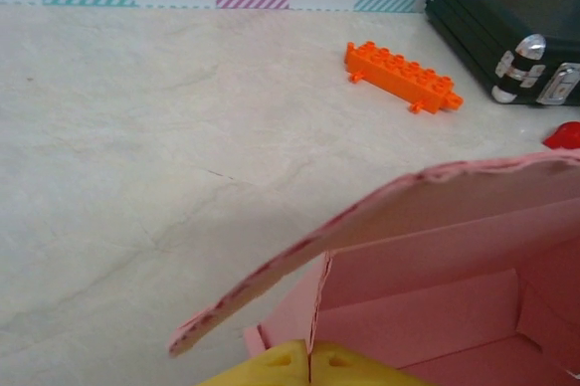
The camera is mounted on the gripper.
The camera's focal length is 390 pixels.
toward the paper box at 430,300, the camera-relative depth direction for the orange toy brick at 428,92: closer
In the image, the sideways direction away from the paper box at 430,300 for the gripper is left.
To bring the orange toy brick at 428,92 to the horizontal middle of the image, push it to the left.
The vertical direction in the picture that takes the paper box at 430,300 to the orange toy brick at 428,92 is up.
